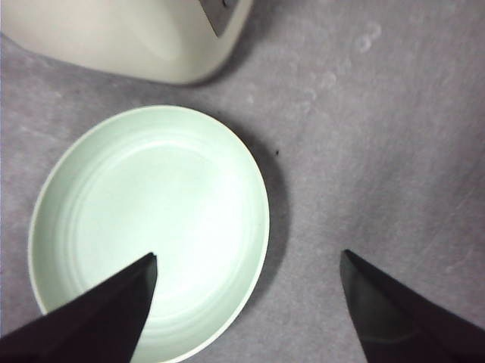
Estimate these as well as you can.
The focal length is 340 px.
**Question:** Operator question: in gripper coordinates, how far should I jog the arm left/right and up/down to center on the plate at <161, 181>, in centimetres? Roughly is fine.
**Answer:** Move 8 cm left and 4 cm down.

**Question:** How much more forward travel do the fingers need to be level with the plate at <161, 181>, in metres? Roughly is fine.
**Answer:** Close to 0.17 m.

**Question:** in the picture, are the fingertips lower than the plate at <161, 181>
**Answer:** Yes.

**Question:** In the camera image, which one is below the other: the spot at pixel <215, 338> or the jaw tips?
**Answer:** In the camera image, the spot at pixel <215, 338> is below the jaw tips.

